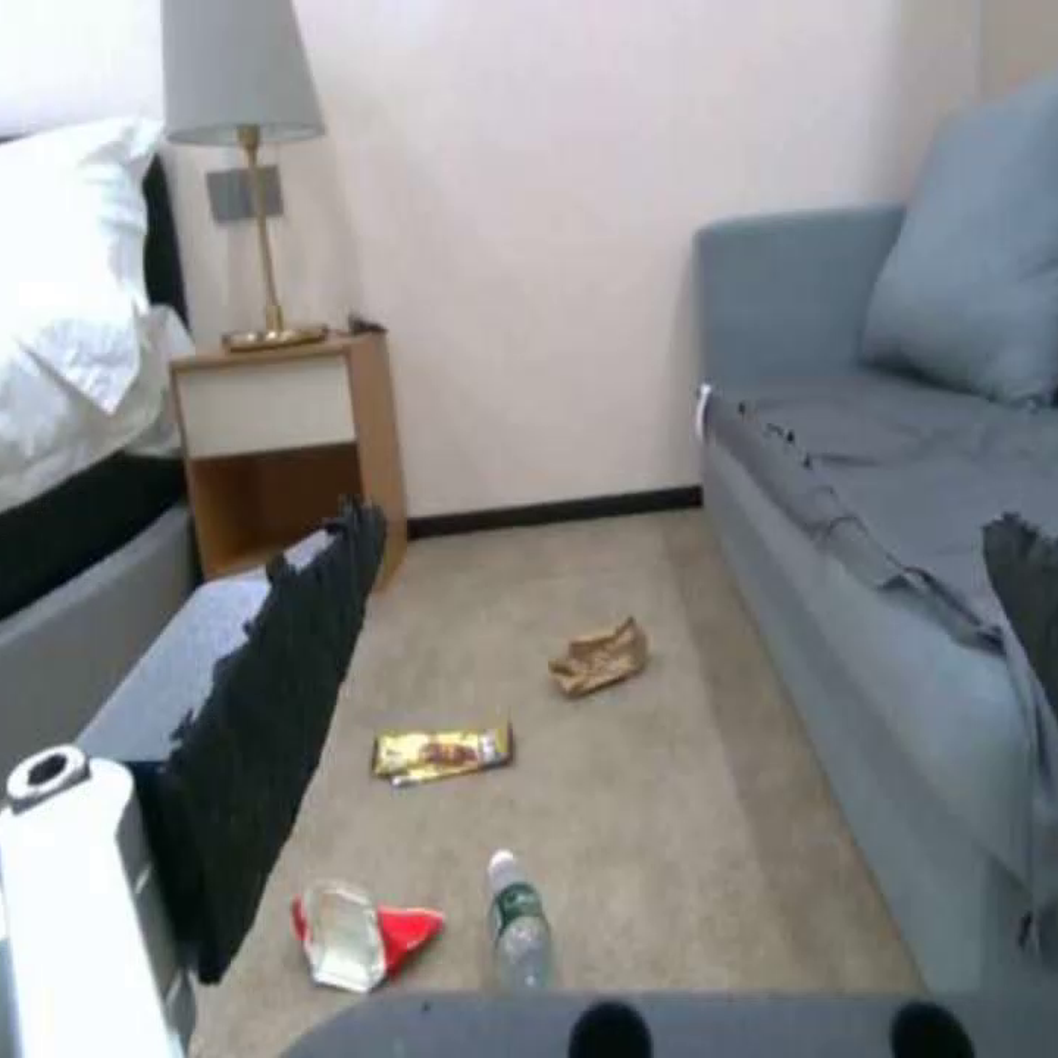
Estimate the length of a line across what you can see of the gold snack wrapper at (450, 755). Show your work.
Physical span ≈ 20.5 cm
Opposite edges: (374, 762), (512, 750)
Span in pixels = √((512 − 374)² + (762 − 750)²) = 139 px
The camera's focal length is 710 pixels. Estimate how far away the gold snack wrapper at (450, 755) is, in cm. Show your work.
Depth = focal length × physical span ÷ span in pixels = 710 × 20.5 ÷ 139 = 104.7 cm
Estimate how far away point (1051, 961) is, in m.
0.50
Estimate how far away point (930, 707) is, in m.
0.57
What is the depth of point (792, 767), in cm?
99.5
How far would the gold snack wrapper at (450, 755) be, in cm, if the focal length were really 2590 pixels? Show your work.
Depth = focal length × physical span ÷ span in pixels = 2590 × 20.5 ÷ 139 = 382.0 cm
